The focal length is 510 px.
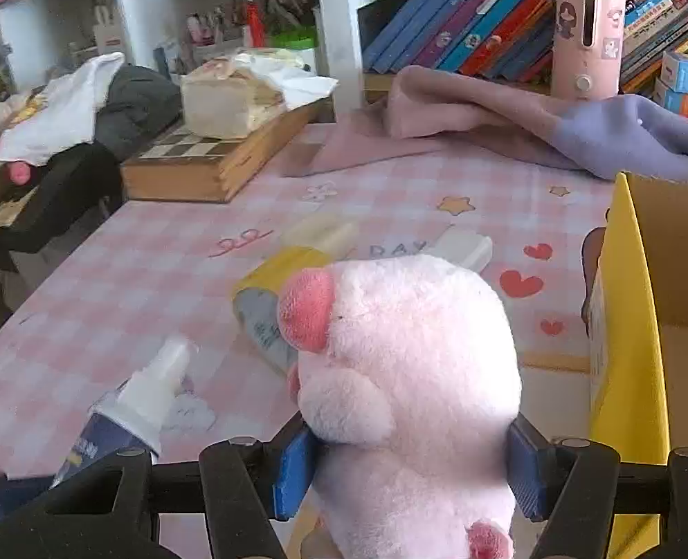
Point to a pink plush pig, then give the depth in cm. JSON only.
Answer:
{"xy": [411, 389], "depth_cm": 11.1}

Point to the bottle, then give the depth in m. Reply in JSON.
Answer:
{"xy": [126, 417], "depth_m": 0.182}

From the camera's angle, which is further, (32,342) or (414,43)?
(414,43)

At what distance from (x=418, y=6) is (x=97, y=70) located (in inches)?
18.37

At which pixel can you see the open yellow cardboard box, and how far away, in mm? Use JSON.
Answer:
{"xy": [628, 335], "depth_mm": 207}

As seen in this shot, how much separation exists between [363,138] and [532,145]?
18.3 cm

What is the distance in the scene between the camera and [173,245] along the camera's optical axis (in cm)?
48.7

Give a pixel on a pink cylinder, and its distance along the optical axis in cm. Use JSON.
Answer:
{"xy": [587, 37], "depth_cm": 48.3}

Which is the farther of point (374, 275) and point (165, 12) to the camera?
point (165, 12)

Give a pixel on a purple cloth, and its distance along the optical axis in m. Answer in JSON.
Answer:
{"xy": [563, 127], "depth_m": 0.471}

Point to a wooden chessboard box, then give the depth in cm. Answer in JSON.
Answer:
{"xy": [216, 160], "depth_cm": 51.4}

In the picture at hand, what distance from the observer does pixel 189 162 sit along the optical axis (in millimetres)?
525

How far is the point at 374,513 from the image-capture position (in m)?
0.109

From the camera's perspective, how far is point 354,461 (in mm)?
112

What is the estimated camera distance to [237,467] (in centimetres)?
8.6

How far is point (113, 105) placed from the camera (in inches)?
26.51

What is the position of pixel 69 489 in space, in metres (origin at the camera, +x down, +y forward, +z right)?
(0.033, 0.072, -0.046)

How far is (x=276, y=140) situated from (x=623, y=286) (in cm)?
47.4

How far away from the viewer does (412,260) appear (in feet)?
0.430

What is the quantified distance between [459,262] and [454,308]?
255mm

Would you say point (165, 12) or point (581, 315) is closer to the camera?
point (581, 315)

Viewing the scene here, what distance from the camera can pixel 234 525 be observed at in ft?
0.223

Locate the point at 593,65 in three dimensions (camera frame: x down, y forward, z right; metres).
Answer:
(-0.248, 0.503, 0.275)
